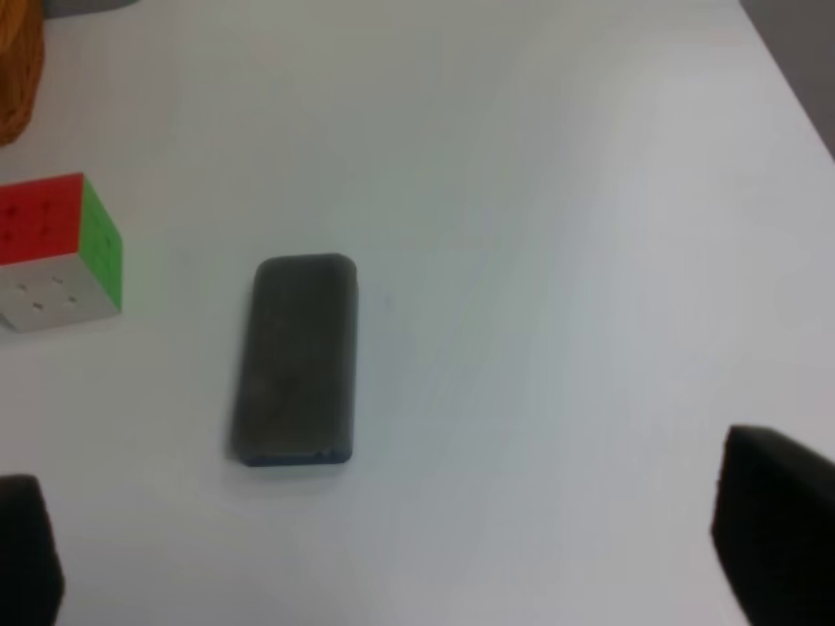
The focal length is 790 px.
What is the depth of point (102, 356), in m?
0.37
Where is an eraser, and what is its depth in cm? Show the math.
Position in the image: (296, 359)
Edge pixels: (242, 357), (355, 362)
Size in the image = √((355 - 242)² + (362 - 357)²) = 113 px
Physical size ≈ 5.0 cm
Depth = focal length × physical size / size in the image = 790 × 5.0 / 113 = 35.0 cm
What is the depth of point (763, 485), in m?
0.10
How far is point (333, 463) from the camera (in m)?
0.32
